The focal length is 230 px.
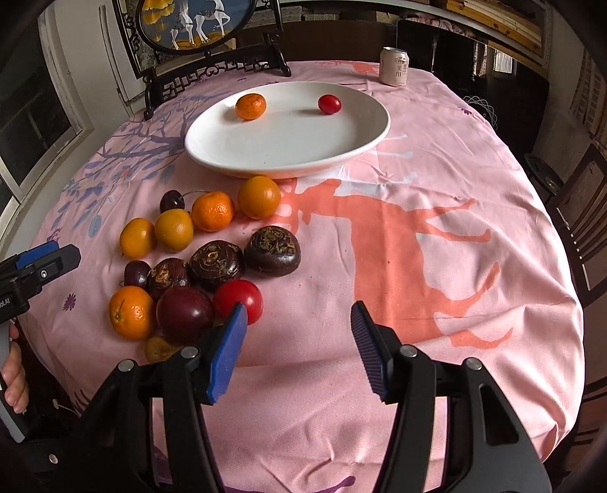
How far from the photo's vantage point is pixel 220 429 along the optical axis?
0.099 m

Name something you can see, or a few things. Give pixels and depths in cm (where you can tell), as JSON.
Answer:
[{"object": "pink printed tablecloth", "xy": [436, 235], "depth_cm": 17.4}, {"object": "dark red plum", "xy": [185, 315], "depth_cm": 12.4}, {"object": "red cherry tomato", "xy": [239, 300]}]

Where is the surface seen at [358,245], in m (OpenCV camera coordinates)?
(0.045, -0.002, 0.178)

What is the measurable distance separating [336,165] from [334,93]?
0.199 metres

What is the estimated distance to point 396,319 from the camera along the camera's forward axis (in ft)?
0.468

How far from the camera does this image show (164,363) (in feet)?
0.213

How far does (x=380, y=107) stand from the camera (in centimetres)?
25.2

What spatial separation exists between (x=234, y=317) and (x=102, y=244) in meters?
0.235

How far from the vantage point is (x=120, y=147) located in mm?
371

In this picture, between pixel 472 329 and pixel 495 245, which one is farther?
pixel 495 245

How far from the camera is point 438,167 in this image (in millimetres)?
221

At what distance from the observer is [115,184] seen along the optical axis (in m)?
0.273

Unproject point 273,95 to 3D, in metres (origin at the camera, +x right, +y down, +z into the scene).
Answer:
(-0.045, -0.251, 0.325)

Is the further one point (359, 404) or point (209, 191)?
point (209, 191)

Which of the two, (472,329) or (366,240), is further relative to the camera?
(366,240)

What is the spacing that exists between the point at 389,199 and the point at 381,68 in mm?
406

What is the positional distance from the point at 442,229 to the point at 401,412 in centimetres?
17.2

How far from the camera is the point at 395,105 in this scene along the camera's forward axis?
316 mm
